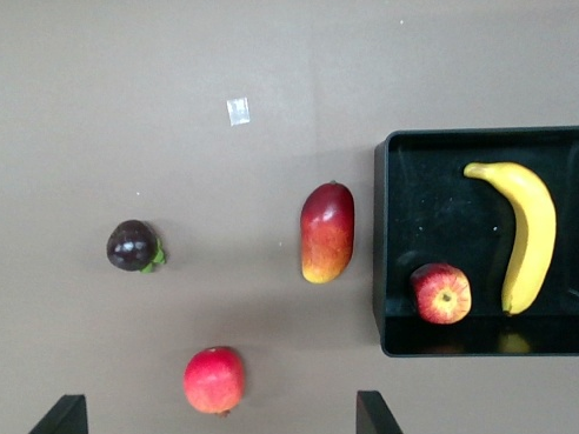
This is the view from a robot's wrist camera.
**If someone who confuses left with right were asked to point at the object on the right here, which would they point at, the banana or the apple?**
The apple.

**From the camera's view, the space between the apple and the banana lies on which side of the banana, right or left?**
Left.

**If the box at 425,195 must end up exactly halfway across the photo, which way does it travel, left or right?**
Left.

